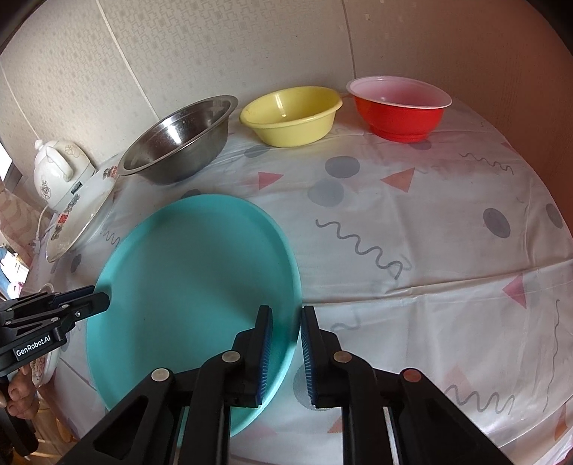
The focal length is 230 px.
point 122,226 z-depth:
9.3 inches
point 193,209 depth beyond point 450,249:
2.6 inches
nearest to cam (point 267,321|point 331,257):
Point 267,321
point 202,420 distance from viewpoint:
1.7 inches
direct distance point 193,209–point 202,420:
7.2 inches
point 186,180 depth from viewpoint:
9.8 inches
